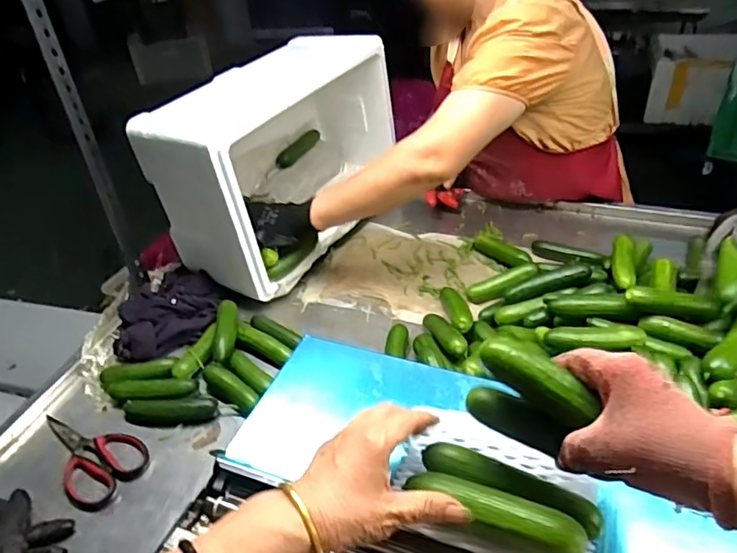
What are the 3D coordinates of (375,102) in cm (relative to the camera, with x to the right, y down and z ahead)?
(1.4, -33.7, 105.9)

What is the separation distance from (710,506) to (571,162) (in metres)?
0.82

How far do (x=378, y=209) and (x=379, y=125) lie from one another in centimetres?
33.7

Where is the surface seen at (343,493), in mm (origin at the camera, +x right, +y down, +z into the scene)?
(-17, 144, 364)

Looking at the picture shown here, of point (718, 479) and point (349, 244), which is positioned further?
point (349, 244)

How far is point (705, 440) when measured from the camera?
29.1 cm

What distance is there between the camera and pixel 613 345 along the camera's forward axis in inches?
25.53

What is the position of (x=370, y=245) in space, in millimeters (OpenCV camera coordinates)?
(4, -58, 1044)

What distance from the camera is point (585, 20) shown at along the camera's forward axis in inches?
33.73

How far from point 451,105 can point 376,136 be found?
0.32m

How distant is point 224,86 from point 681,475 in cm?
89.8

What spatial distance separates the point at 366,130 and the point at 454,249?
0.30 m

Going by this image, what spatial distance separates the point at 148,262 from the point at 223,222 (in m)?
0.24

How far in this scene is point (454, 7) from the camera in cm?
113.1

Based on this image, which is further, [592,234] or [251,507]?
[592,234]

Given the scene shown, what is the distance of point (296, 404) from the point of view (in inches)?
21.49

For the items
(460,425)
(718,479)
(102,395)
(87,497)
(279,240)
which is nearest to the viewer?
(718,479)

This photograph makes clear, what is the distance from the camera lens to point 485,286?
88.4cm

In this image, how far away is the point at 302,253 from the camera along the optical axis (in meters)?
0.95

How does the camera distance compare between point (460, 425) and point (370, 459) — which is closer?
point (370, 459)

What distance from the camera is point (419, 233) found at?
3.602 feet

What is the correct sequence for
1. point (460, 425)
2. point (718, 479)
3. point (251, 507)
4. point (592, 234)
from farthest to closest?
point (592, 234) → point (460, 425) → point (251, 507) → point (718, 479)

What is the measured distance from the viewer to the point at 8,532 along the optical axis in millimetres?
615
